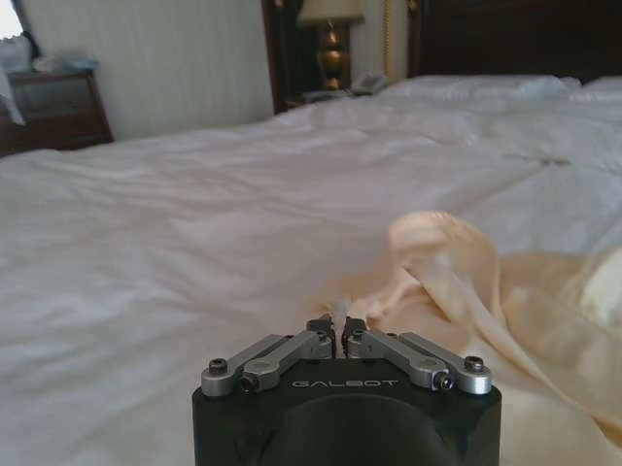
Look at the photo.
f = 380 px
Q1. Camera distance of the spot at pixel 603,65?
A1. 61.3 in, roughly.

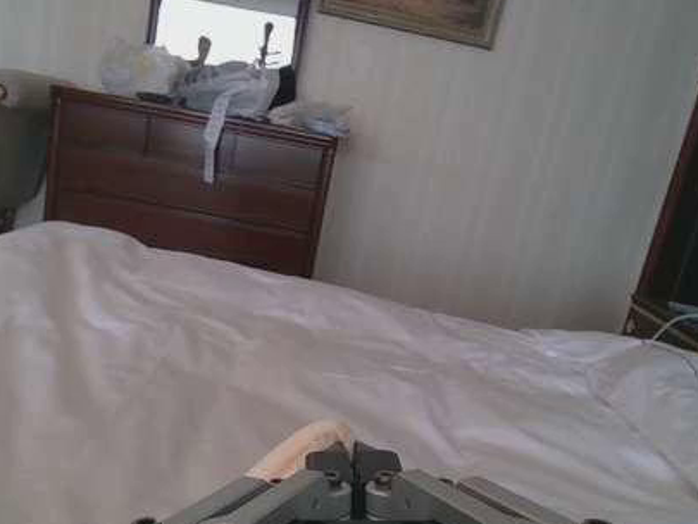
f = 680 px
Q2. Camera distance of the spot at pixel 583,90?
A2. 127.2 in, roughly.

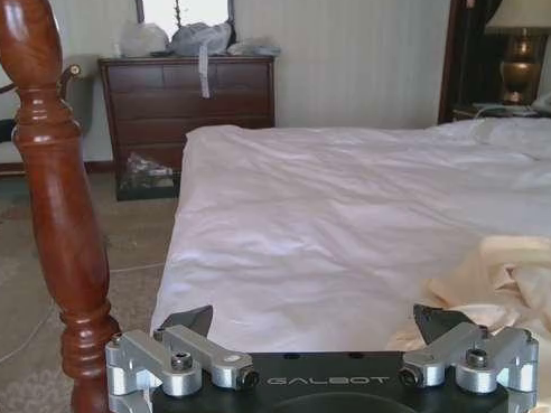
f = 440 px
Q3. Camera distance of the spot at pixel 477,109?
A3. 99.3 in, roughly.

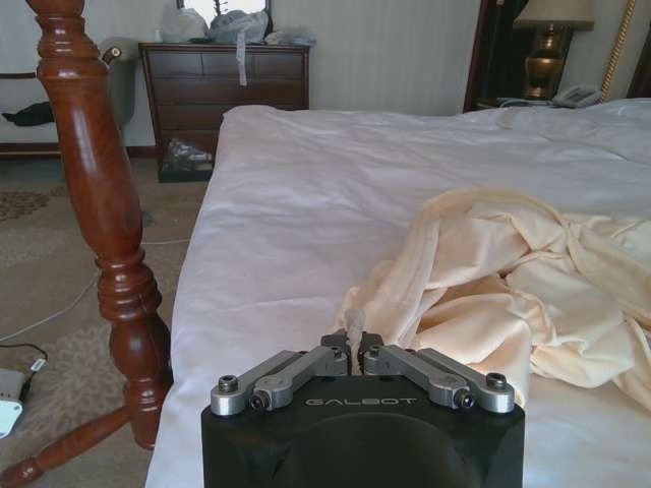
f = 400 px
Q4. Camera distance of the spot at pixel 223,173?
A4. 33.4 in, roughly.

